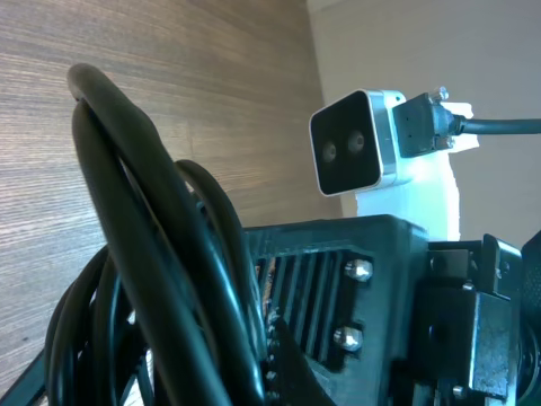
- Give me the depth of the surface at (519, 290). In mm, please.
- The depth is 113 mm.
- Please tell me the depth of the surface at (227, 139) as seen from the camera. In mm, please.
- It's about 531 mm away.
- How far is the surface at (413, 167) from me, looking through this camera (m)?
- Depth: 0.154 m.
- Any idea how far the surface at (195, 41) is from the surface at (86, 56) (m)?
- Roughly 0.179 m.
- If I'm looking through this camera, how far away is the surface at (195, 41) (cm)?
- Approximately 49.4 cm.
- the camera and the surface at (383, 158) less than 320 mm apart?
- Yes
